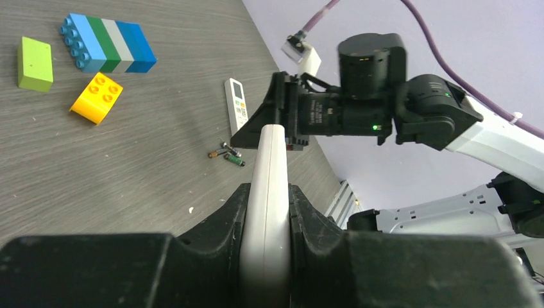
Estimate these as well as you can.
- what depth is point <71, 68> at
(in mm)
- 346 millimetres
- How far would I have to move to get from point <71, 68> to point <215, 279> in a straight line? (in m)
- 0.395 metres
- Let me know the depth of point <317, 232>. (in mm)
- 81 millimetres
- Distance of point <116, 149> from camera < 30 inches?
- yes
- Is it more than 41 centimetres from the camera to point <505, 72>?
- yes
